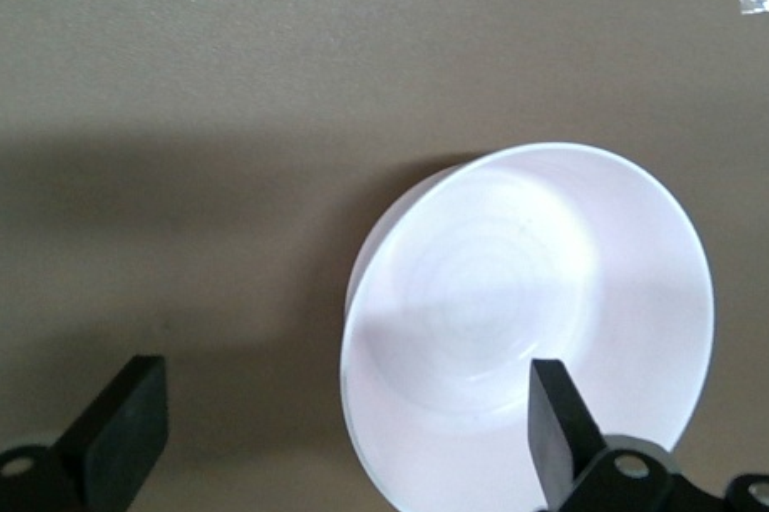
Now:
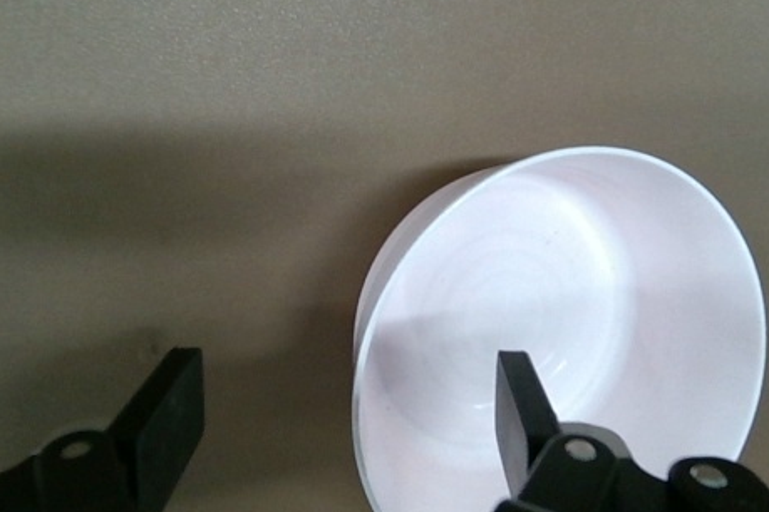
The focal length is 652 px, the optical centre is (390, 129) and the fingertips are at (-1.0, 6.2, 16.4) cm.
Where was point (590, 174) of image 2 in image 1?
[559, 168]
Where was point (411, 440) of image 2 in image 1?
[400, 409]
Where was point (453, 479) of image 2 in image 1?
[437, 443]
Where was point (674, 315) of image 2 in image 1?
[636, 300]
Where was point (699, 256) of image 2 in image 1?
[658, 248]
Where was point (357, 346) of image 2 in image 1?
[344, 326]
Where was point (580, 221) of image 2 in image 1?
[551, 211]
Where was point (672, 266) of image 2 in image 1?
[635, 256]
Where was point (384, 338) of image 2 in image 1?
[373, 316]
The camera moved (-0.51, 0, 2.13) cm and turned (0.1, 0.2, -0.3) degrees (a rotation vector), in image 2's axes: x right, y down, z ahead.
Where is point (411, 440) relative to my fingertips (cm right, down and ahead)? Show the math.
Match in image 1: (400, 409)
Lens distortion: small
With the camera's turn undone = (400, 409) rotated by (-0.1, -0.2, 0.3) degrees = (396, 410)
Disparity in y = 410 - 440 = -30 px
Pixels from centre = 410 - 129 = 281 px
Depth = (focal length * move down - pixels from centre * move ahead) / disparity = (652 * 0 - 281 * 2.13) / (-30) = (0 - 598.53) / (-30) = -598.53 / (-30) = 20.0 cm
Right of the camera = (x - centre x) * depth / focal length = (411 - 390) * 20.0 / 652 = 0.6 cm
Down from the camera = (y - centre y) * depth / focal length = (440 - 129) * 20.0 / 652 = 9.5 cm
From the fingertips = (right, down, depth) - fingertips = (0.6, 9.5, 20.0) - (-1.0, 6.2, 16.4) = (1.6, 3.3, 3.6) cm
Between the fingers? no
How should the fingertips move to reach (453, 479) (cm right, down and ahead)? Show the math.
Match in image 1: (437, 443)
Lens distortion: small
With the camera's turn undone = (437, 443) rotated by (-0.1, -0.2, 0.3) degrees = (433, 445)
Disparity in y = 445 - 479 = -34 px
Pixels from centre = 445 - 129 = 316 px
Depth = (focal length * move down - pixels from centre * move ahead) / disparity = (652 * 0 - 316 * 2.13) / (-34) = (0 - 673.08) / (-34) = -673.08 / (-34) = 19.8 cm
Right of the camera ~ 1.9 cm
Down from the camera ~ 10.8 cm
From the fingertips = (right, down, depth) - fingertips = (1.9, 10.8, 19.8) - (-1.0, 6.2, 16.4) = (2.9, 4.6, 3.4) cm
Between the fingers? no
